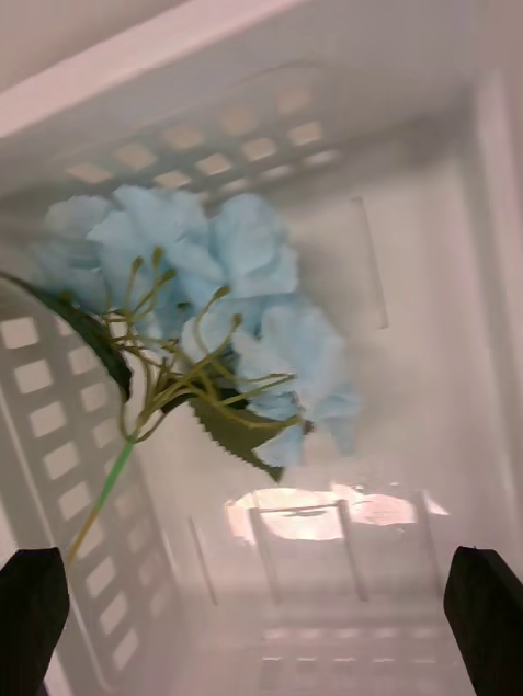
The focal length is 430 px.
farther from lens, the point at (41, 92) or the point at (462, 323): the point at (462, 323)
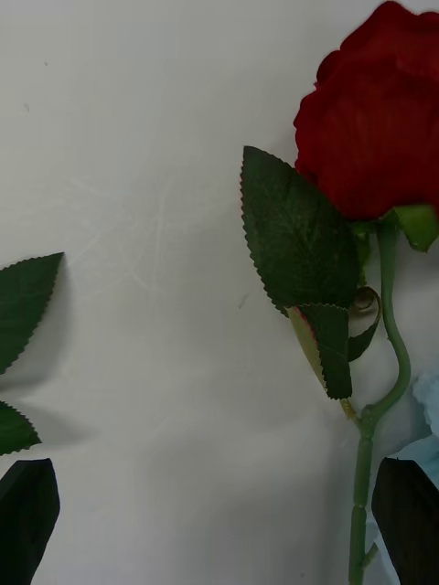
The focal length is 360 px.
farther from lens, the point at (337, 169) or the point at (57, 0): the point at (57, 0)
